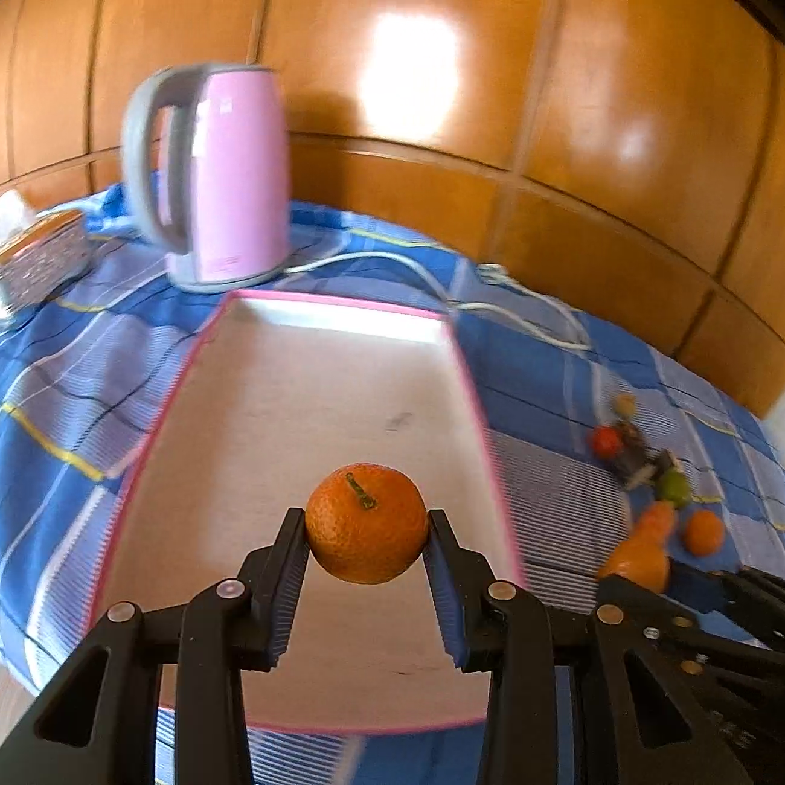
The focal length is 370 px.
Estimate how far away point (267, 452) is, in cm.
21.5
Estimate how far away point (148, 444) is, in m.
0.17
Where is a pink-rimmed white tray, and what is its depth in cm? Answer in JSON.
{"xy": [307, 375], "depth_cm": 27.0}
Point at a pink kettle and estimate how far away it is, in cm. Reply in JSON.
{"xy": [223, 176], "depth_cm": 26.5}
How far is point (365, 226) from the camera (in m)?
0.46
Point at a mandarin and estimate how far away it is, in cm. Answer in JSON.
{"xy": [366, 523], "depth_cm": 10.0}
